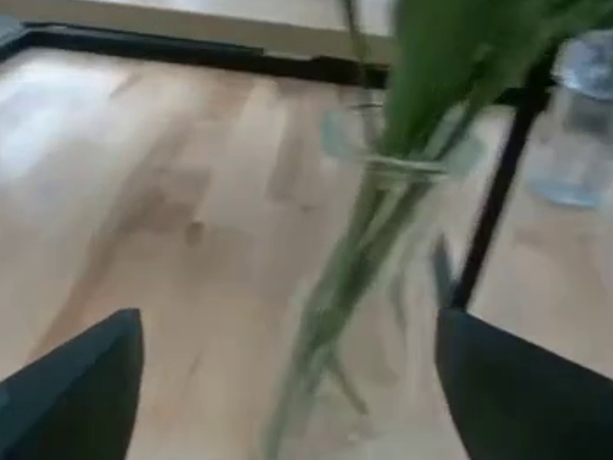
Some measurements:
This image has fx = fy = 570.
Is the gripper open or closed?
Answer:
Open
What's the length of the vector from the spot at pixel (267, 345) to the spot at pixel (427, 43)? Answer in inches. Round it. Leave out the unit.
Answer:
7
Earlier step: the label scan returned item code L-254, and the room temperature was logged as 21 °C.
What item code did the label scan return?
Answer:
L-254
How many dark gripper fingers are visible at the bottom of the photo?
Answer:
Two
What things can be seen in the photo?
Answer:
Glass vase, green stems, another clear glass container, thin black rod, wooden surface, dark gripper fingers
